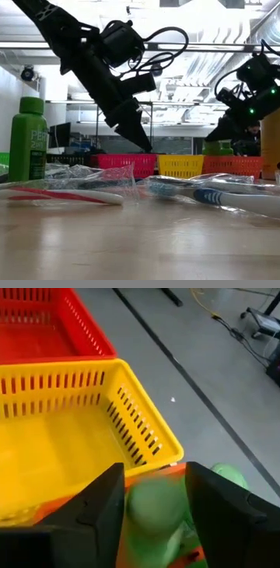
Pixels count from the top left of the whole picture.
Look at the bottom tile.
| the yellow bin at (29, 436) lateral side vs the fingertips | left |
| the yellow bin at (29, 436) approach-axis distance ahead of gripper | 10.4 cm |
